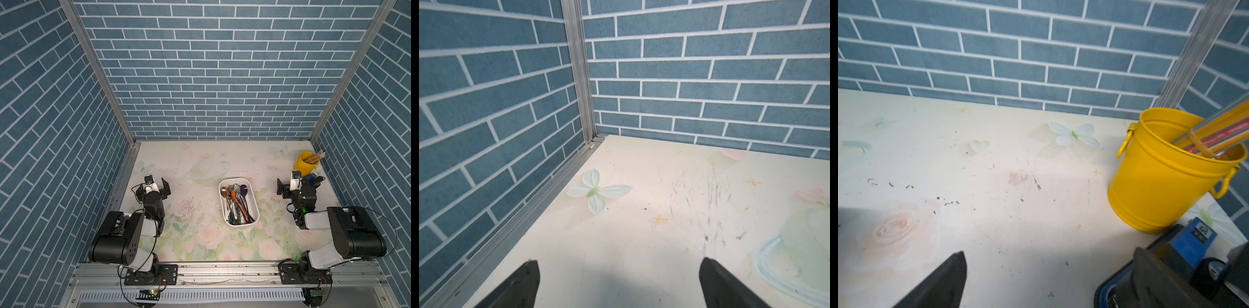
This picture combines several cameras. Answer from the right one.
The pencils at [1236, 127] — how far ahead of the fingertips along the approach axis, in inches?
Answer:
about 3.6 in
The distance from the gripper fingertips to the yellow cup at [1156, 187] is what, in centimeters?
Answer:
about 15.5 cm
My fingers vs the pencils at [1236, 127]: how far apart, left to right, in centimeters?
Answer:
right: 17.7 cm
